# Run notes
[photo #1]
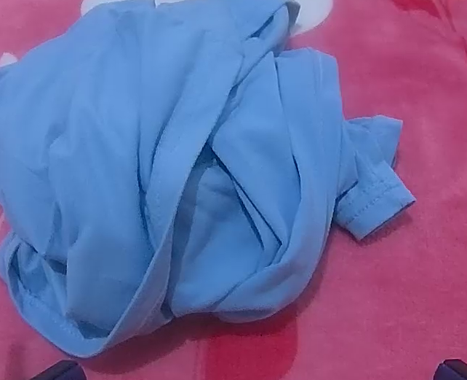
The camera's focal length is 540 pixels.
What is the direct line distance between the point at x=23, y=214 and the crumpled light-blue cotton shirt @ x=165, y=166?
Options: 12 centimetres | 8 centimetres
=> 8 centimetres
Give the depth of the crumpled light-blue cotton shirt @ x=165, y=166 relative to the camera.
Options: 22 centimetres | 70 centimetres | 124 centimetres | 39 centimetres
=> 22 centimetres
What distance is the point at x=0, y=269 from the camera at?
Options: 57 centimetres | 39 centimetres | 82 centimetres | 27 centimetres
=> 27 centimetres
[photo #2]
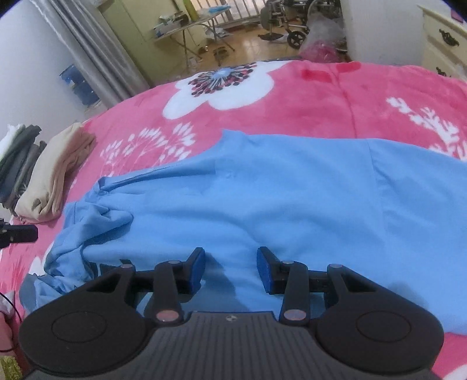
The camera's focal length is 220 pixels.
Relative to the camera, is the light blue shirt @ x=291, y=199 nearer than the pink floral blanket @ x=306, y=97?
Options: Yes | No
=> Yes
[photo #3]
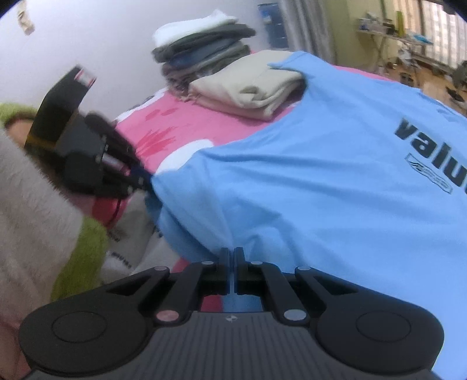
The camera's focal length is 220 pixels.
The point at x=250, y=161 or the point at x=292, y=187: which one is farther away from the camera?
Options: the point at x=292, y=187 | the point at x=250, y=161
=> the point at x=250, y=161
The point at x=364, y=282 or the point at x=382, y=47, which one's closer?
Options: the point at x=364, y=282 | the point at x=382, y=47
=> the point at x=364, y=282
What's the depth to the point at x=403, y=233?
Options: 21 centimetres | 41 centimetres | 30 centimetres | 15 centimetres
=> 15 centimetres
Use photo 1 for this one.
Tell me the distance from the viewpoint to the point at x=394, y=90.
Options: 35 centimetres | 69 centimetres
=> 35 centimetres
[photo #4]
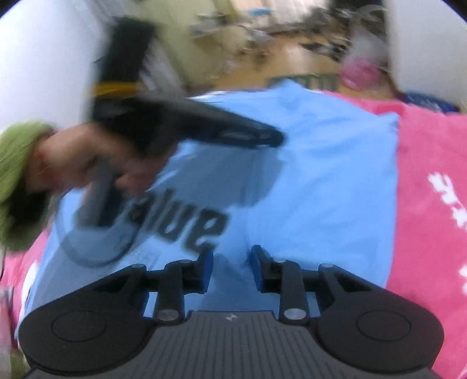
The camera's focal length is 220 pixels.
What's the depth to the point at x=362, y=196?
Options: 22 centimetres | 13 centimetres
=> 13 centimetres
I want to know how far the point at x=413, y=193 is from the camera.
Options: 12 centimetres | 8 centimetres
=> 12 centimetres
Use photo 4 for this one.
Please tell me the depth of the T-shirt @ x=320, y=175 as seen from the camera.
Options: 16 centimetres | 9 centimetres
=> 16 centimetres
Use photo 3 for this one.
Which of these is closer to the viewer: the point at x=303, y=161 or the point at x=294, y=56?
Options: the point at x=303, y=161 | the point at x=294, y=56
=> the point at x=303, y=161
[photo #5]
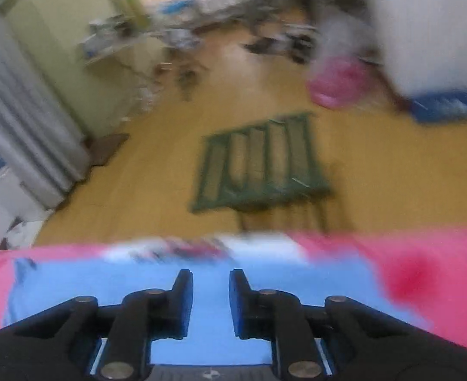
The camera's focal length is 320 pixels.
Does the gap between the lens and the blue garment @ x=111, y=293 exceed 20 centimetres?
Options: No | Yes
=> Yes
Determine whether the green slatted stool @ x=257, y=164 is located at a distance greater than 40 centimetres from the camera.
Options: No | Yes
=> Yes
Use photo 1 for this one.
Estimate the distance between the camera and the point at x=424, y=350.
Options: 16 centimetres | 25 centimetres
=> 25 centimetres
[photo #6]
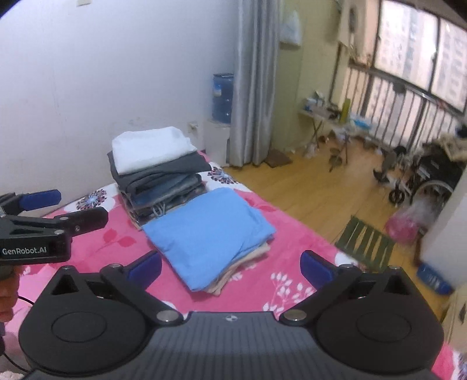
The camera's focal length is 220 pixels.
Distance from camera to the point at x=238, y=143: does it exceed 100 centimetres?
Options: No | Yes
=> Yes
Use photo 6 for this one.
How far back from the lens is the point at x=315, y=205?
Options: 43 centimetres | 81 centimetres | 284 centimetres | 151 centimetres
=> 151 centimetres
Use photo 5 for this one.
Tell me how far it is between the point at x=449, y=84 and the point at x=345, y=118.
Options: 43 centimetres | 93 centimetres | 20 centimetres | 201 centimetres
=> 43 centimetres
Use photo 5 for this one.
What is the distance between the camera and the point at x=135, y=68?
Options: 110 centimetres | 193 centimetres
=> 193 centimetres
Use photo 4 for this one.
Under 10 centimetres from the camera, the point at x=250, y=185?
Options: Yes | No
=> No
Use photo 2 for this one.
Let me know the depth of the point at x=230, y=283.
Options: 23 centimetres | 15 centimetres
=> 15 centimetres
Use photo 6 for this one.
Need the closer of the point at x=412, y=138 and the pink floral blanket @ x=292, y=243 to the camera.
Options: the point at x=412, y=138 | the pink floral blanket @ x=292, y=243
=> the pink floral blanket @ x=292, y=243
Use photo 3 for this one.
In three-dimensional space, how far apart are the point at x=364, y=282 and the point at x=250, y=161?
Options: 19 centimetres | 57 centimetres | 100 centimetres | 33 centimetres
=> 19 centimetres
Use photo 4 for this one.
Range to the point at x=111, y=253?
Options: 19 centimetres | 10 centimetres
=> 19 centimetres
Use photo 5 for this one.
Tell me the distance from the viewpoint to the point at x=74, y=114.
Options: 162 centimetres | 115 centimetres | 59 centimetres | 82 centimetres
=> 162 centimetres
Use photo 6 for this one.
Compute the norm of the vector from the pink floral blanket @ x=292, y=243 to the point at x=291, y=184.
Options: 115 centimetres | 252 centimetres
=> 115 centimetres
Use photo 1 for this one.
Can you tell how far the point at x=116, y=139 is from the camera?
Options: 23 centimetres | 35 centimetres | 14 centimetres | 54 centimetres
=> 23 centimetres
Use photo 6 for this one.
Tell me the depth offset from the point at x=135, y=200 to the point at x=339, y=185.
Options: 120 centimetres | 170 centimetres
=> 120 centimetres
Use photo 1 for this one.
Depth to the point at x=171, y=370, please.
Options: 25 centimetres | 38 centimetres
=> 25 centimetres
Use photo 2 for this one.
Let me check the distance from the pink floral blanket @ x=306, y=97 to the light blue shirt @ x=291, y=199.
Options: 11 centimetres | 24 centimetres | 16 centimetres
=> 16 centimetres
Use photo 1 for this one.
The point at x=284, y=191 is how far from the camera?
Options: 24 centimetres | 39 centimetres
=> 24 centimetres
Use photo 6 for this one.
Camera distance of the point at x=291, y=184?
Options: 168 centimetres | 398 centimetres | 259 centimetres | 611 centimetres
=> 168 centimetres
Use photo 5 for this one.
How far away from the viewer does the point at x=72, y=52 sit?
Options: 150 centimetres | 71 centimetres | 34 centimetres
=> 150 centimetres
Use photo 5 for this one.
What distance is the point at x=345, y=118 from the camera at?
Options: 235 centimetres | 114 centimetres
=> 114 centimetres
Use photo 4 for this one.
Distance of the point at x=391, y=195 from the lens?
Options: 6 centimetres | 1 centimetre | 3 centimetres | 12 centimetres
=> 12 centimetres
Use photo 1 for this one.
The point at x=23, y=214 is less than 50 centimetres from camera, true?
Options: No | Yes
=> Yes
